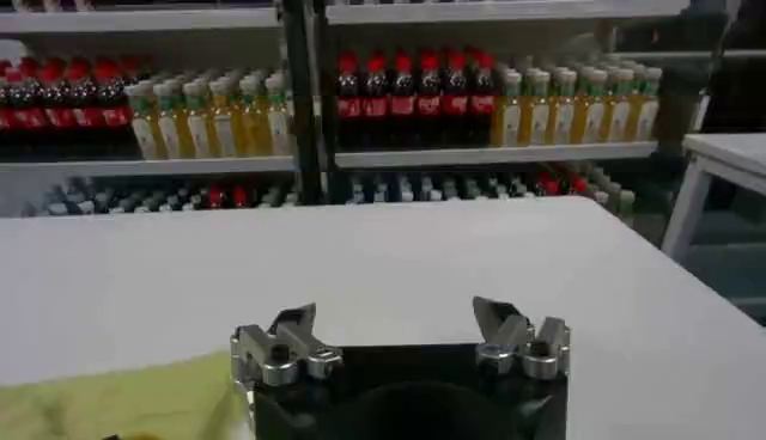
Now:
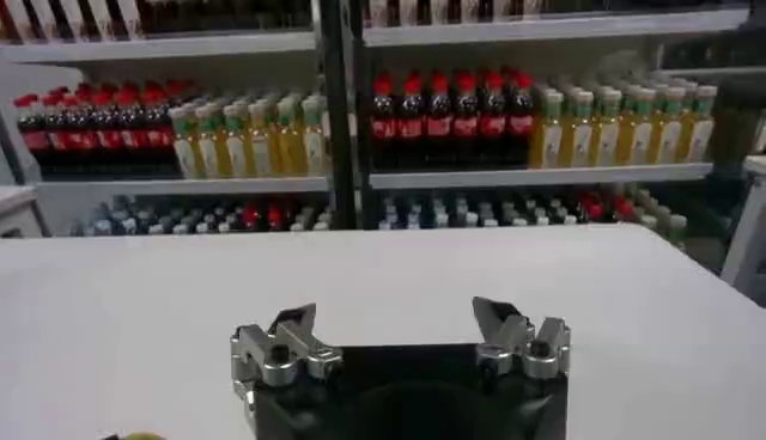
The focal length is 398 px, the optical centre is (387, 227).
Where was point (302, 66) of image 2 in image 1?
[263, 43]
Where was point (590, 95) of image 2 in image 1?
[547, 75]
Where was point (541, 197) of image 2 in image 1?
[502, 175]
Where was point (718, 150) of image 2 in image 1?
[662, 129]
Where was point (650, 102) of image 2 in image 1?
[602, 83]
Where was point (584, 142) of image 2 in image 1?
[542, 122]
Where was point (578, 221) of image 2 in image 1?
[537, 198]
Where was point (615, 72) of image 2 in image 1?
[572, 53]
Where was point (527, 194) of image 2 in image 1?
[489, 172]
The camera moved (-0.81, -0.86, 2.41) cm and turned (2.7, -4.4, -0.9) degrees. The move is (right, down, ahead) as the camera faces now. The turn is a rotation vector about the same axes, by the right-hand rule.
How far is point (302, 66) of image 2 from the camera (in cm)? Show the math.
Same point in image 1: (263, 43)
Lens distortion: small
Without the rotation = (263, 43) rotated by (-2.7, 4.4, 0.9) degrees = (301, 67)
Shift in x = 301 - 302 = -1 px, too small to triangulate
Depth by eye ~ 127.6 cm
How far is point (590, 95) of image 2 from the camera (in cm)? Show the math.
Same point in image 1: (547, 75)
Lens distortion: small
Without the rotation = (547, 75) rotated by (-2.7, 4.4, 0.9) degrees = (583, 94)
Shift in x = 583 - 590 = -7 px, too small to triangulate
Depth by eye ~ 98.5 cm
